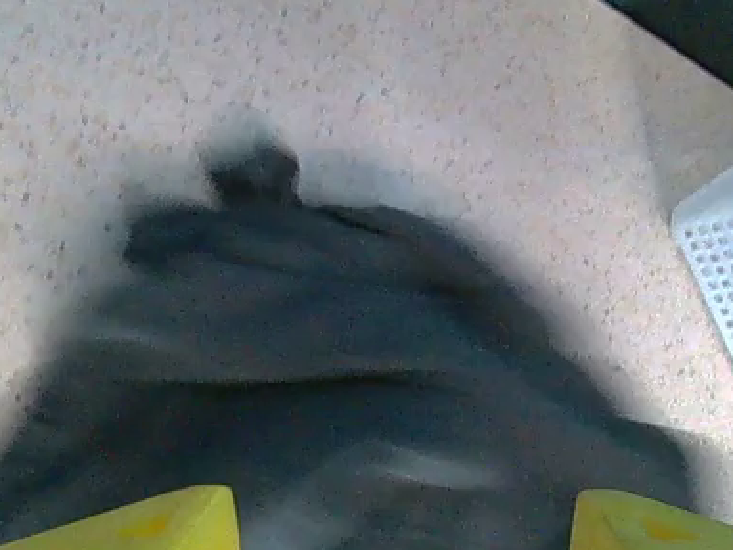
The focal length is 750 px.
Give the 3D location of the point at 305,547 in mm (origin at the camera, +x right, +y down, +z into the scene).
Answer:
(-21, 93, 259)

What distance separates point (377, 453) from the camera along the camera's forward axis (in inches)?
10.24

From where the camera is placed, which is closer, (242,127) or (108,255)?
(108,255)

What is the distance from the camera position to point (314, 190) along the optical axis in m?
0.399

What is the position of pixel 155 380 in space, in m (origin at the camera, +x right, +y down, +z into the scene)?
(-0.085, 0.042, 0.307)

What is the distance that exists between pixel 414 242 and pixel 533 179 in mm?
136

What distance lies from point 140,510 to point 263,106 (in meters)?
0.331

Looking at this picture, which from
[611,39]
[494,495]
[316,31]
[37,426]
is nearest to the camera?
[494,495]

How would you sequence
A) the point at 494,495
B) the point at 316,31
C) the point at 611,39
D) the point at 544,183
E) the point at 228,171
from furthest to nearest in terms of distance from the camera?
1. the point at 611,39
2. the point at 544,183
3. the point at 316,31
4. the point at 228,171
5. the point at 494,495

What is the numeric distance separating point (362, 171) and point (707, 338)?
30.6 cm

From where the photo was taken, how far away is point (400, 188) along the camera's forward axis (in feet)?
1.408

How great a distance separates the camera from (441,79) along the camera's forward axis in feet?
1.515

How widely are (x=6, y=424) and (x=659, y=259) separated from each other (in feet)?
1.421

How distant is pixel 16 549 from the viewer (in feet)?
0.244

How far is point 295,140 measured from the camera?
0.399 metres

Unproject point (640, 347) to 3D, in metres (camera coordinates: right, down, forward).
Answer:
(0.189, 0.050, 0.507)

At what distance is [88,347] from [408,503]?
15.1cm

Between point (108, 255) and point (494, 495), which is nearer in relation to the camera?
point (494, 495)

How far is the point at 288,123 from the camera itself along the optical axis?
15.69 inches

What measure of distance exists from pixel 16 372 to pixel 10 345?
1.1 centimetres

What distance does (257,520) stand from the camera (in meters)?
0.255

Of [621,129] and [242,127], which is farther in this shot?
[621,129]

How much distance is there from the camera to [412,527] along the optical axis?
265mm
